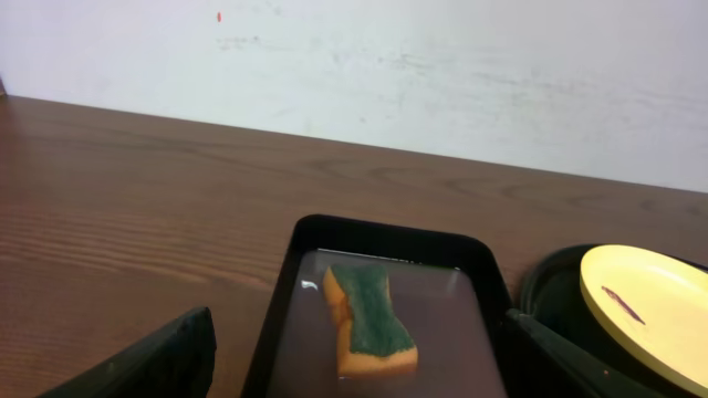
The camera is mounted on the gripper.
The spot at 354,115 and the spot at 310,363 differ in depth, and the closer of them is the spot at 310,363.
The Euclidean distance from the spot at 225,83 to the spot at 511,254 measures 19.0 inches.
Relative to the camera, the spot at 511,254 sits at a depth of 16.1 inches.
The direct distance between the spot at 660,352 and the spot at 341,18 works out to 20.6 inches.
The spot at 341,18 is farther from the camera than the spot at 660,352 by 7.8 inches.
The distance from the camera to the spot at 529,161 is 24.7 inches.
From where the picture was taken, the spot at 225,83 is about 22.2 inches away.
The direct distance between the spot at 354,115 and the spot at 529,161 works out to 12.5 inches.
